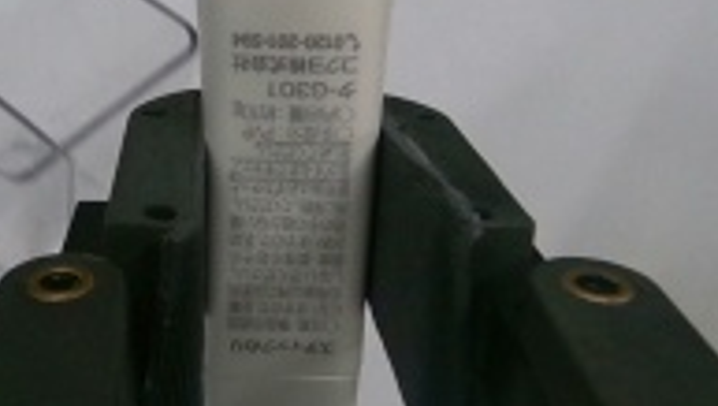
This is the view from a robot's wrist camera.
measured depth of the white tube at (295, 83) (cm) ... 8.4
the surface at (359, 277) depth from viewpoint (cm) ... 9.8
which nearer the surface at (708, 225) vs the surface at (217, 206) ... surface at (217, 206)
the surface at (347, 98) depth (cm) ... 8.7
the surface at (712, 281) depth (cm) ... 30.1
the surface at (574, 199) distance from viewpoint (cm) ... 30.5
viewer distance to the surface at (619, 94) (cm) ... 34.4
